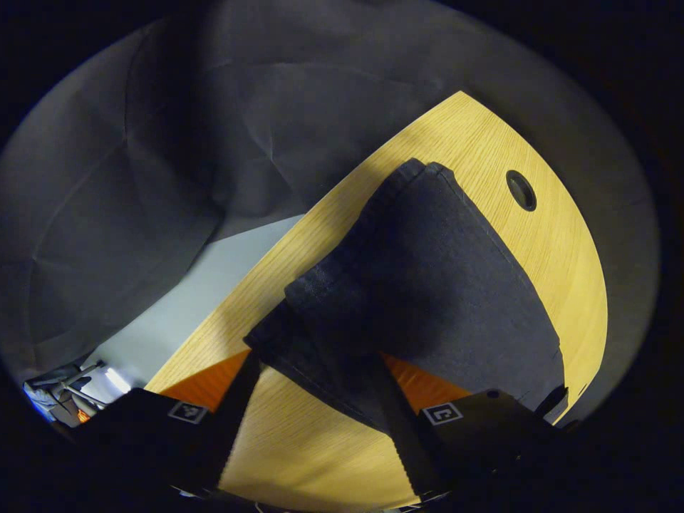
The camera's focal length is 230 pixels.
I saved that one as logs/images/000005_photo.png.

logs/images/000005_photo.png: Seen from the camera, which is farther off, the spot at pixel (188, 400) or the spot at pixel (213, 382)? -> The spot at pixel (213, 382) is the farther one.
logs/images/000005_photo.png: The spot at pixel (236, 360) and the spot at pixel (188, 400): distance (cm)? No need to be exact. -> About 6 cm.
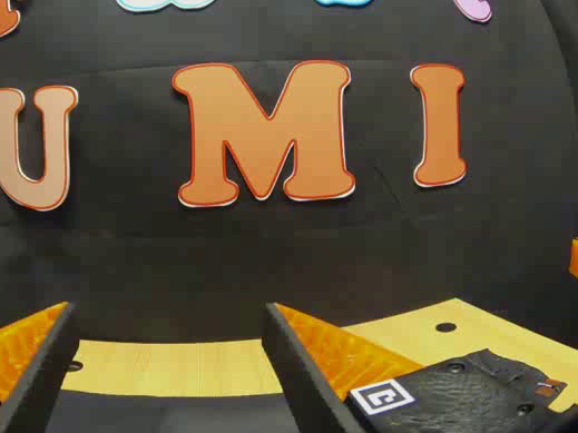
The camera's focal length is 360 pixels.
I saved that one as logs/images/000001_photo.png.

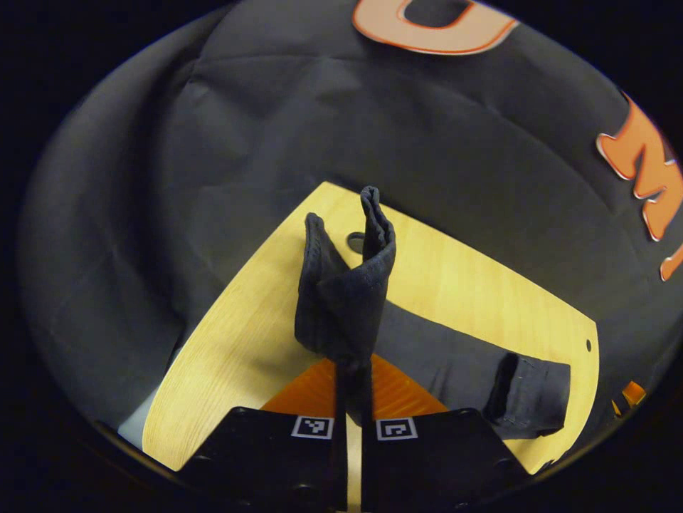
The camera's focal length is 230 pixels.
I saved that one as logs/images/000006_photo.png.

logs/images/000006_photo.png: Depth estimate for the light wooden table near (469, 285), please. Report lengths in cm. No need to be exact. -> It's roughly 45 cm from the lens.
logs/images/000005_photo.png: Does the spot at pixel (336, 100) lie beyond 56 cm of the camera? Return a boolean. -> false
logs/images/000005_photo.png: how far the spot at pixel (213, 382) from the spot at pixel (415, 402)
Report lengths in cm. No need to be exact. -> I get 9 cm.
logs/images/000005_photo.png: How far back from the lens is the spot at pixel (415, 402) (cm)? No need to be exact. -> Approximately 8 cm.
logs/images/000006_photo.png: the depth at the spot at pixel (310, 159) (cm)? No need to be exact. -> About 41 cm.
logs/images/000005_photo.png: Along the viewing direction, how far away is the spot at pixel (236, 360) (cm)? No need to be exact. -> Looks like 11 cm.
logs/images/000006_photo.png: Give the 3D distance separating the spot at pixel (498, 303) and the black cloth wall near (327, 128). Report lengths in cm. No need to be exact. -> Around 56 cm, point to point.
